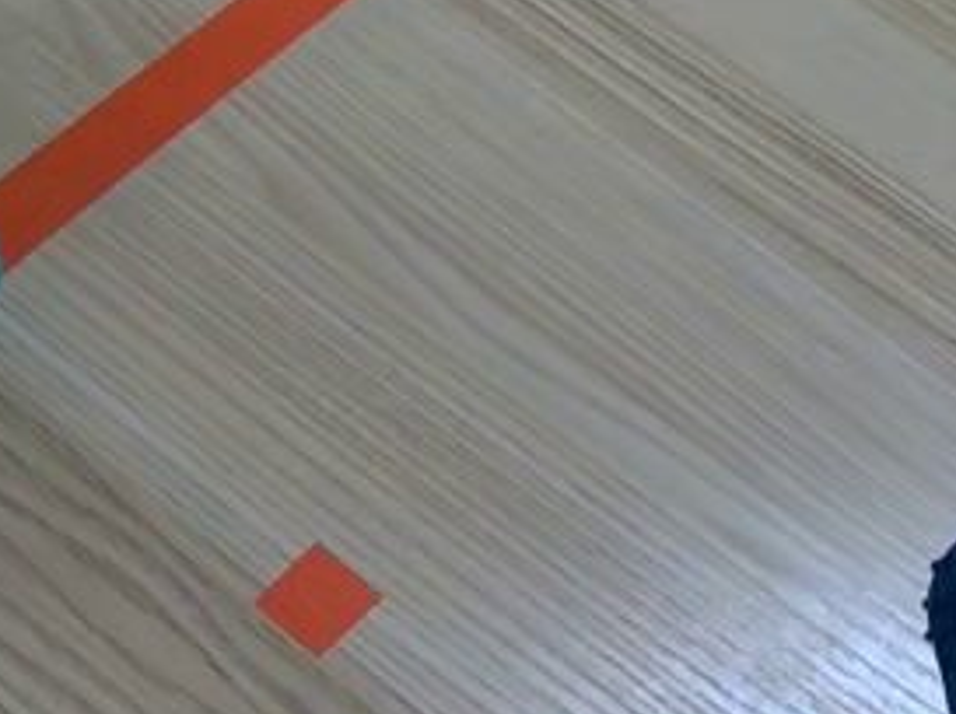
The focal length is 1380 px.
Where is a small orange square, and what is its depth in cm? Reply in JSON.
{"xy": [320, 596], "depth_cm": 30.5}
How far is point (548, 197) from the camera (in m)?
0.360
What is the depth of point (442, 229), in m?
0.350
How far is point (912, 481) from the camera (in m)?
0.343
